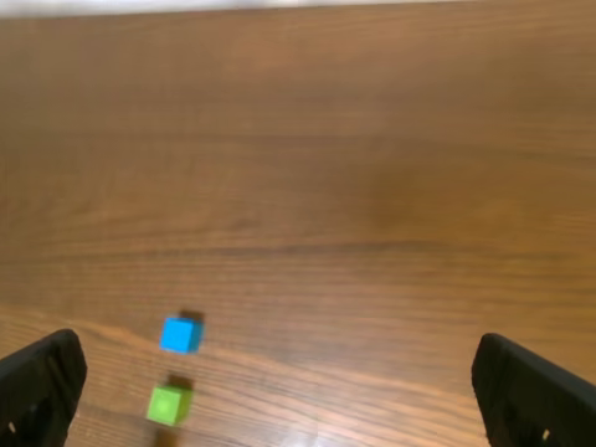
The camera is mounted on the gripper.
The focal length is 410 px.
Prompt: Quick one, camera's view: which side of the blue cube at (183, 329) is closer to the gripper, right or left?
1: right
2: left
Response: 1

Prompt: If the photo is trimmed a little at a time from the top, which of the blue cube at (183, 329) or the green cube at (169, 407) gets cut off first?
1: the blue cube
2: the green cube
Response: 1

